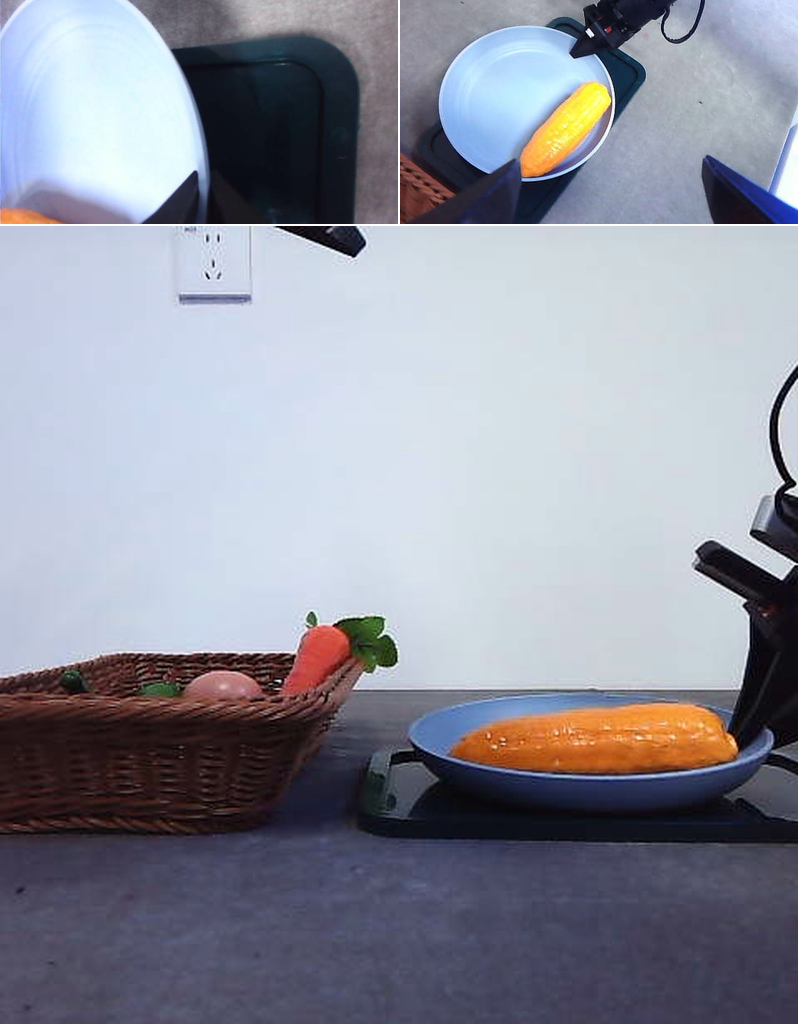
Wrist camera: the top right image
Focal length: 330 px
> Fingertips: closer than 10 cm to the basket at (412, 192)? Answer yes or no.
No.
